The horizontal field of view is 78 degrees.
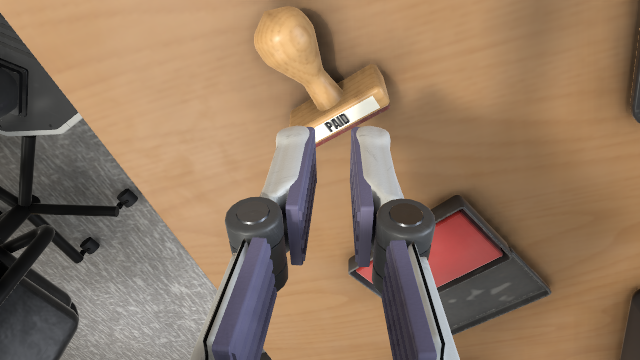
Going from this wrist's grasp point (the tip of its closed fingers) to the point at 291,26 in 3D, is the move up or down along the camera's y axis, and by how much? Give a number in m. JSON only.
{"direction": "up", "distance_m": 0.074}

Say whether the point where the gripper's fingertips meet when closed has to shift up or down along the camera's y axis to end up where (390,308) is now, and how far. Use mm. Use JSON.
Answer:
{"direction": "down", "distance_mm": 32}

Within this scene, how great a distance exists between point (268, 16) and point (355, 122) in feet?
0.243

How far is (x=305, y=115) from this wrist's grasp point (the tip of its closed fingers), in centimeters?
11.0

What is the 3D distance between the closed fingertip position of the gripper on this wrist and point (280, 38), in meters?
0.091

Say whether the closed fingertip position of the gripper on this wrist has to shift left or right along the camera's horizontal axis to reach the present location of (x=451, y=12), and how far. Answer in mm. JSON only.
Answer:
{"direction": "right", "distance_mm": 67}

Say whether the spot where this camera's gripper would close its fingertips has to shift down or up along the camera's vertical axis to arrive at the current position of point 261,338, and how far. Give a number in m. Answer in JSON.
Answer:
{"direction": "down", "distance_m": 0.039}

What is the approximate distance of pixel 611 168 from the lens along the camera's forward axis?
0.273 m

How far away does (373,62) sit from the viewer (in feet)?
0.773

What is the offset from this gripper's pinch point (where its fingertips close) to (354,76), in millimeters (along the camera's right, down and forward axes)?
(16, -60, 98)

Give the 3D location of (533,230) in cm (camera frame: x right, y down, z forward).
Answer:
(16.7, 4.0, 31.1)

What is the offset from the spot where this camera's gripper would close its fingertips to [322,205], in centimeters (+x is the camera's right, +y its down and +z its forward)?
(-0.2, 2.0, 16.9)

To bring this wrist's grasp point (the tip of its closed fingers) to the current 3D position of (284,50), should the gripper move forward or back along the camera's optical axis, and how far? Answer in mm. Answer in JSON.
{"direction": "forward", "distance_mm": 59}

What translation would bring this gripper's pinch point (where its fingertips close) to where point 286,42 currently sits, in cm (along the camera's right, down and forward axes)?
(-2.1, -6.6, 5.7)

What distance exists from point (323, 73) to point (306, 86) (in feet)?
0.038

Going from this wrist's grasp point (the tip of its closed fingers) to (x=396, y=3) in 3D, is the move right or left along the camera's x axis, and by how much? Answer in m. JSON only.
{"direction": "right", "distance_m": 0.037}

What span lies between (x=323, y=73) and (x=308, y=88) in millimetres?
12

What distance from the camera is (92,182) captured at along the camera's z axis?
4.688ft

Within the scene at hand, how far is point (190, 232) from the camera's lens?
330mm

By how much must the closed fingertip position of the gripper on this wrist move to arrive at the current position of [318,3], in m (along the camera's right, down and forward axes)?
(-0.005, -0.096, 0.081)
